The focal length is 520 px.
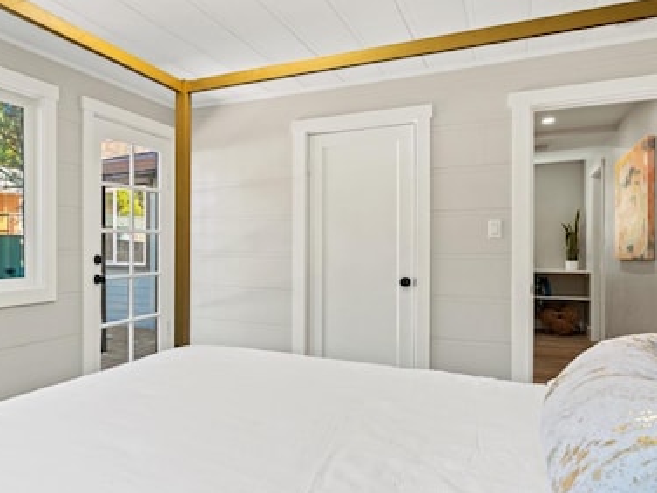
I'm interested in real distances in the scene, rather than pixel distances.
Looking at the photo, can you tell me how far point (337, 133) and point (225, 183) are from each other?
3.07 feet

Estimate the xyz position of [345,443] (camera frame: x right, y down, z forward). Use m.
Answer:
(0.03, 0.42, 1.12)

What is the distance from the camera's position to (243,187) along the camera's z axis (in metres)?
3.93

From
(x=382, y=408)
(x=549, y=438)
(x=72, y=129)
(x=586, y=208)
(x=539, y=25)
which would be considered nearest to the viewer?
(x=549, y=438)

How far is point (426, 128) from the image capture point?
3515 millimetres

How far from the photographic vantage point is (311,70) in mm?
2038

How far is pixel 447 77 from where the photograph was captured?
3.50m

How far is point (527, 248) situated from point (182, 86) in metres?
2.20

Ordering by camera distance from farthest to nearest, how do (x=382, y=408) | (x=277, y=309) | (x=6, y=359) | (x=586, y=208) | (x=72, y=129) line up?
(x=586, y=208) > (x=277, y=309) > (x=72, y=129) > (x=6, y=359) > (x=382, y=408)

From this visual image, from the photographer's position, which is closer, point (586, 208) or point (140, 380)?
point (140, 380)

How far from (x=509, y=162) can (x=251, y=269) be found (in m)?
1.85

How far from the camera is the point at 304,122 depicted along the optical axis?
12.4ft

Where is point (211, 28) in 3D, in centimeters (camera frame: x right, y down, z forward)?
(-63, -116, 272)

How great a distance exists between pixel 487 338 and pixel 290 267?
1.36 m

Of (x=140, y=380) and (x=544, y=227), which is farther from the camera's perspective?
(x=544, y=227)

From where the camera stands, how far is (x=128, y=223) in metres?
3.47

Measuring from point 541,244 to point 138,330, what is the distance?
207 inches

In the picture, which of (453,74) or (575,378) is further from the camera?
(453,74)

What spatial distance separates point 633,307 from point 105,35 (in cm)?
469

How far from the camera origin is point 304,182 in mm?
3748

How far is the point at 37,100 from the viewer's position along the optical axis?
280 centimetres

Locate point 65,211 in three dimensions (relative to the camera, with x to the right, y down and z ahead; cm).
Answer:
(-160, -21, 294)

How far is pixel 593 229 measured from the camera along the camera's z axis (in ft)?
21.1
